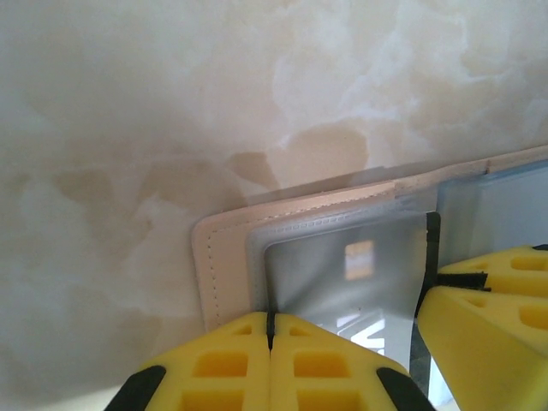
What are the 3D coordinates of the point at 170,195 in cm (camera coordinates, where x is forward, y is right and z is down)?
(7.6, -2.2, -0.3)

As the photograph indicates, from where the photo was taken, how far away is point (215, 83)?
72 mm

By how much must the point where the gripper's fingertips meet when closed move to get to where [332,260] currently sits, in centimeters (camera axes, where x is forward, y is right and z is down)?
(0.0, 1.7, -2.0)

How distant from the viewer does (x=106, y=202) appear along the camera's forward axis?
0.232 feet

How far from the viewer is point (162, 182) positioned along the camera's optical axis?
7.4 centimetres

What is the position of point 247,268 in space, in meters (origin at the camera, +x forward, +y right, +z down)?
(0.089, -0.006, 0.016)

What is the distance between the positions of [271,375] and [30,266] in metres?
0.053

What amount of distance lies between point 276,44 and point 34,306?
7.8cm

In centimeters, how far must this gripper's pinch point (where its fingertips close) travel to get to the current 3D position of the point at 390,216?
4.8

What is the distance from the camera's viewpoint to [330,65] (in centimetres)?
8.2

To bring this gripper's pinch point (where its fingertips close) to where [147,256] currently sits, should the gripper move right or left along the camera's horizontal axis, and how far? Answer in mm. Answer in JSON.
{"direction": "left", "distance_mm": 29}

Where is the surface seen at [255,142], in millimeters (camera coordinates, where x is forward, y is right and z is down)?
(80, -3, -16)

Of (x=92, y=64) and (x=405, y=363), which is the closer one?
(x=92, y=64)

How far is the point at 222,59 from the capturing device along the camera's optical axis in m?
0.071

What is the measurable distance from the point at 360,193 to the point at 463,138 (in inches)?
1.73

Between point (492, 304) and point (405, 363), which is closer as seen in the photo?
point (492, 304)

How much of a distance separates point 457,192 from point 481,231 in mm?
21

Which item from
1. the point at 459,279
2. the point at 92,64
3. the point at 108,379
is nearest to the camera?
the point at 92,64

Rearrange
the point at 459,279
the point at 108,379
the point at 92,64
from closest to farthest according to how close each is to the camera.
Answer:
the point at 92,64 → the point at 108,379 → the point at 459,279

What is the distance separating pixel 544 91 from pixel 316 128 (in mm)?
94

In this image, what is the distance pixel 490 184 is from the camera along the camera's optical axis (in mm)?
116

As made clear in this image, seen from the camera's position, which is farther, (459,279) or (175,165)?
(459,279)

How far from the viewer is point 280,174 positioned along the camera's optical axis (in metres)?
0.085

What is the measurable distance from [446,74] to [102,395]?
12.9cm

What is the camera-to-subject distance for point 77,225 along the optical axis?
70 millimetres

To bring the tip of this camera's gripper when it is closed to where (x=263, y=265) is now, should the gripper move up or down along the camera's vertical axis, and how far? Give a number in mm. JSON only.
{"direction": "up", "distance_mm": 19}

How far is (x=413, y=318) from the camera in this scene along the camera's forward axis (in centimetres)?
11.1
